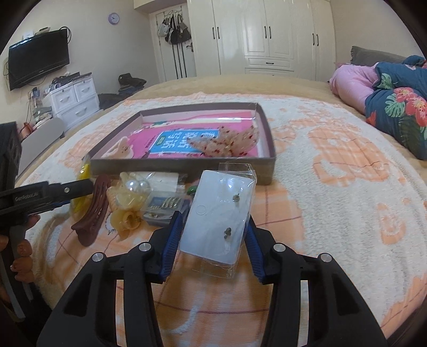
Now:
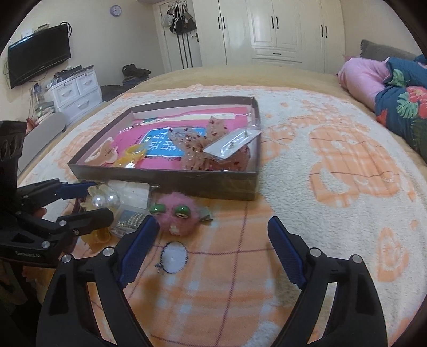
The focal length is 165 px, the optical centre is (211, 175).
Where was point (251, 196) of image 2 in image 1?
[269, 180]
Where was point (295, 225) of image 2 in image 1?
[307, 200]
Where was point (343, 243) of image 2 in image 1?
[349, 211]
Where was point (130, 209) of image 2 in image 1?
[159, 196]
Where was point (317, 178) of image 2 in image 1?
[319, 166]
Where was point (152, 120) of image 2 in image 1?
[162, 123]
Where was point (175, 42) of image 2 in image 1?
[170, 52]
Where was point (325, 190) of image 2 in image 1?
[327, 175]
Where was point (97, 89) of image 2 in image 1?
[95, 97]
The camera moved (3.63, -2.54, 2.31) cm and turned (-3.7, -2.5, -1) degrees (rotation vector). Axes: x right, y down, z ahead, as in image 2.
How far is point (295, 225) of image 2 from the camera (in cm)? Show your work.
Same point in image 1: (307, 200)
Lens distortion: too large to triangulate
Depth by eye ≈ 12.9 cm
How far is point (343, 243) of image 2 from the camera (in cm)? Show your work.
Same point in image 1: (349, 211)
Lens distortion: too large to triangulate
Depth by eye ≈ 10.1 cm
